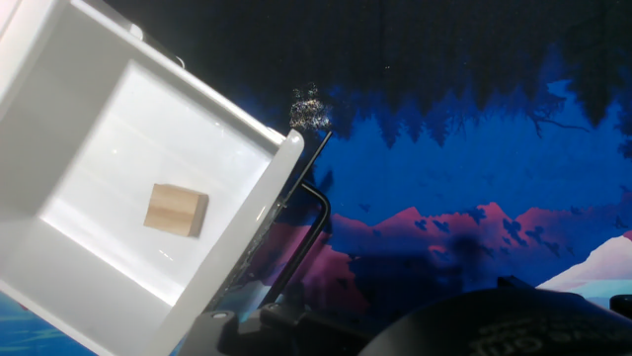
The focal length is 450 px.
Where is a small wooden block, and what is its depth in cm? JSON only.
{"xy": [176, 211], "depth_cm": 30.1}
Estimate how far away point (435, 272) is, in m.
0.43
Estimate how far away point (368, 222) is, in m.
0.43
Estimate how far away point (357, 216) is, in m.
0.43
